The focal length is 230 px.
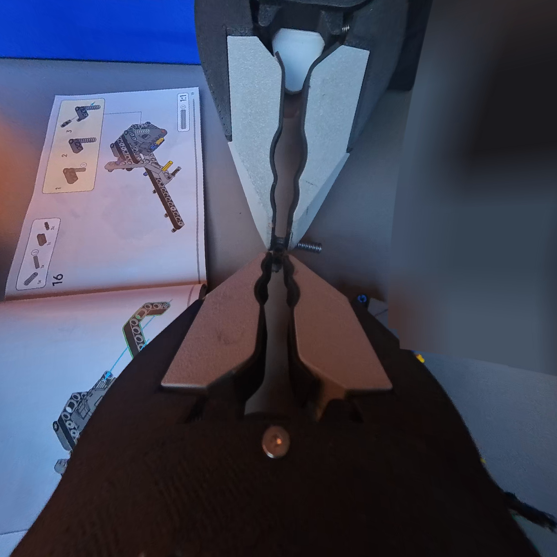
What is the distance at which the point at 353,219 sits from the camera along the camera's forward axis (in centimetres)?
18.8

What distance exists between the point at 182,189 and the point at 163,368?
0.521 feet

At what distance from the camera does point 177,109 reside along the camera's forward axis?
0.21 meters

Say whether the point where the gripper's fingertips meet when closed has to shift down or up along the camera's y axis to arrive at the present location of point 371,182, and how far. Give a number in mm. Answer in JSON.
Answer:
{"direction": "up", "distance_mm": 68}

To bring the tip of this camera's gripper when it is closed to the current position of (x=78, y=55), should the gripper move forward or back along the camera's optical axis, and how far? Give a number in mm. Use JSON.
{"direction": "forward", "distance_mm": 70}

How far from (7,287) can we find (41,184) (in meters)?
0.08

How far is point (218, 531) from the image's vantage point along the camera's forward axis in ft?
0.13

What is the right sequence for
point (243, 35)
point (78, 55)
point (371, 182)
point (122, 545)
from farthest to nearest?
point (78, 55) → point (371, 182) → point (243, 35) → point (122, 545)

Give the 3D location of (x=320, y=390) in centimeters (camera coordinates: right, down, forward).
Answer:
(1.2, 3.3, 6.8)

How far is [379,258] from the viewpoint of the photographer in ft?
0.58

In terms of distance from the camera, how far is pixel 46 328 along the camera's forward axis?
12.5cm

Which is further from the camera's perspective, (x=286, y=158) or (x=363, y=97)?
(x=286, y=158)

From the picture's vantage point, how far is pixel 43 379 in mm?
120

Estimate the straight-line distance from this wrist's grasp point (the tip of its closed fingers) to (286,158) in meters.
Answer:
0.10

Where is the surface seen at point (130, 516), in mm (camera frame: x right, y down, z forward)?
(-25, 41, 40)

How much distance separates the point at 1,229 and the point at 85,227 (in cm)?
5.9

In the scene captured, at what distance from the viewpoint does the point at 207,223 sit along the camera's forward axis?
0.590 ft

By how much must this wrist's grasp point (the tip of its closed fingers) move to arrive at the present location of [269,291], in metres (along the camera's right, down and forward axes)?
(-0.006, 0.024, 0.013)

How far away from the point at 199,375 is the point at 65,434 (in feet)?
0.36

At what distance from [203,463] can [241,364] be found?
26mm

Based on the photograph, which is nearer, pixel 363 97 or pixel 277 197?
pixel 363 97

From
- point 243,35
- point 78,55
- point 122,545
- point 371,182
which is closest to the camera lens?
point 122,545

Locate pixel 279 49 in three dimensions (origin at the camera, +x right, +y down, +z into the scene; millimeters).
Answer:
(1, -117, 119)

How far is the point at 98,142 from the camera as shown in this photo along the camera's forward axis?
197 mm

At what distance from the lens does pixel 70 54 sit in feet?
0.72

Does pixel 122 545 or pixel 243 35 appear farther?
pixel 243 35

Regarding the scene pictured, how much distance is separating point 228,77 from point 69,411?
181 mm
